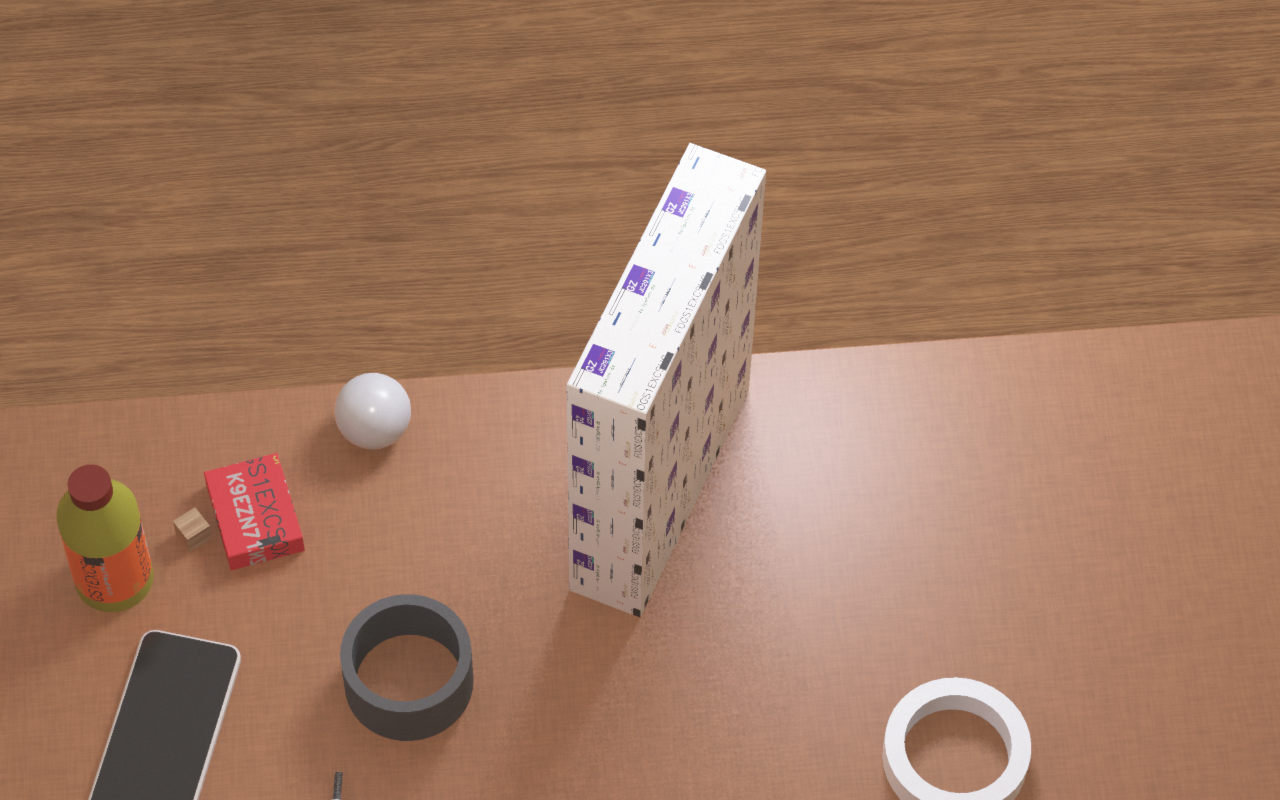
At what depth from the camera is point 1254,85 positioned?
3.769 meters

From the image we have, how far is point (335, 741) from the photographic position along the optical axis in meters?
2.384

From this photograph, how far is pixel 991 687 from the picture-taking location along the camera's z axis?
2.386m

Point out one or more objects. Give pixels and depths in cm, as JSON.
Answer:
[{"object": "cube", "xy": [192, 529], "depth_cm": 244.8}, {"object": "ball", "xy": [372, 411], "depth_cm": 246.2}]

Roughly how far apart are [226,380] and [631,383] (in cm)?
142.8

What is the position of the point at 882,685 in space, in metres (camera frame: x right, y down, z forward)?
(0.174, 0.205, 2.412)

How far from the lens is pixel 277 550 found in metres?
2.448

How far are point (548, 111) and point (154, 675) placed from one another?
145.7 cm

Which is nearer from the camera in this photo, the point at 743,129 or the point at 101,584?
the point at 101,584

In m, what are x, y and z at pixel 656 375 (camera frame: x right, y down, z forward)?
(0.011, -0.016, 2.199)

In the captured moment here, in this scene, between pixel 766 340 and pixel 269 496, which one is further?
pixel 766 340

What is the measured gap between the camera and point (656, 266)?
88.27 inches

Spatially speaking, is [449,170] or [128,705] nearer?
[128,705]

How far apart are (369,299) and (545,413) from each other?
1115 mm

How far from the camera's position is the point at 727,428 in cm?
250.5

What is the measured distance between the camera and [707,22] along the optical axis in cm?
380.4

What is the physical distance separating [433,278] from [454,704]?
4.283 feet

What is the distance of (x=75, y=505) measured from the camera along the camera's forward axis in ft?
7.653
